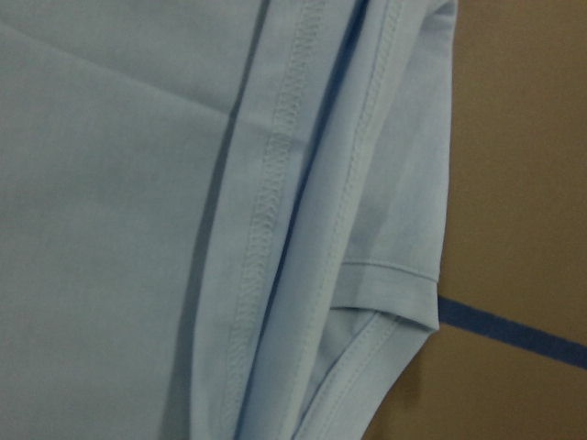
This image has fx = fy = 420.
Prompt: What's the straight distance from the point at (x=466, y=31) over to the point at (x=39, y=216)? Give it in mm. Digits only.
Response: 174

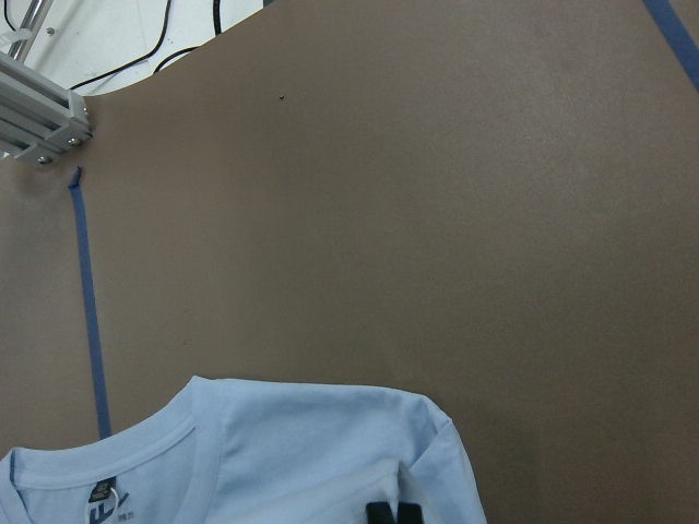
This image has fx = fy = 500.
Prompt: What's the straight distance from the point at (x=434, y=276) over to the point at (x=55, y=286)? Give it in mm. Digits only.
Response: 290

